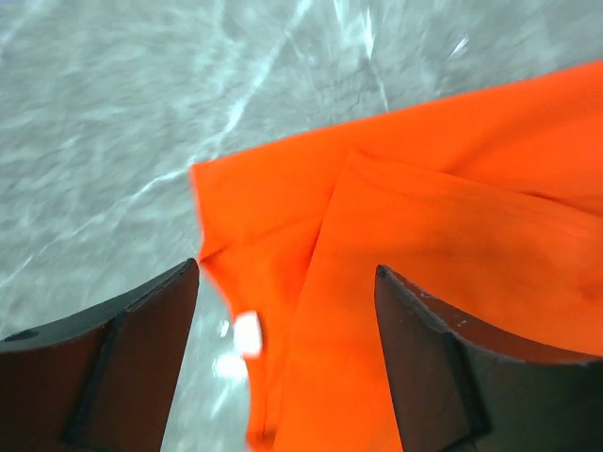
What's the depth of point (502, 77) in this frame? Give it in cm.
approx. 23.3 cm
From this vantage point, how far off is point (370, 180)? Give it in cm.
approx. 23.9 cm
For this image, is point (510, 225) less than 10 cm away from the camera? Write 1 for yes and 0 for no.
0
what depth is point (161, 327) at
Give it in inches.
approx. 4.4 in
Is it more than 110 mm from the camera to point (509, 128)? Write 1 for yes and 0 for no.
1
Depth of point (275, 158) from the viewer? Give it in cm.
approx. 25.5 cm
